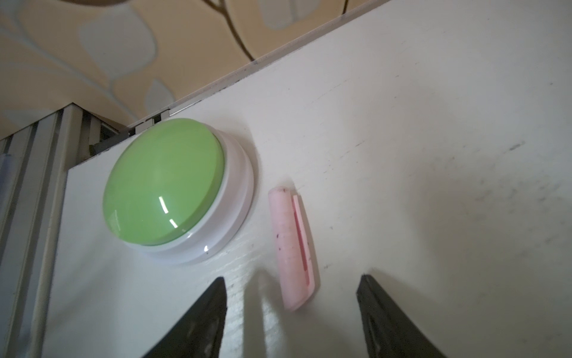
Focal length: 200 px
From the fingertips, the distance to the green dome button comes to 85 millimetres.
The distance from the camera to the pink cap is 103 millimetres.
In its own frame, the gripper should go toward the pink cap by 1 millimetre to the right and 8 millimetres up.
